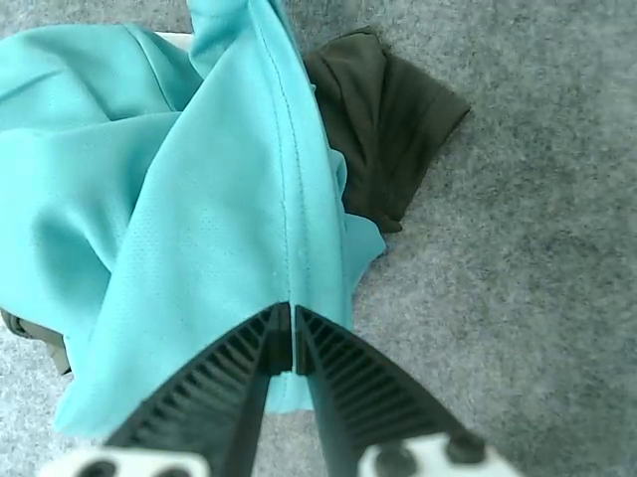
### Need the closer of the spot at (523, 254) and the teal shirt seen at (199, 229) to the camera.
The teal shirt seen at (199, 229) is closer to the camera.

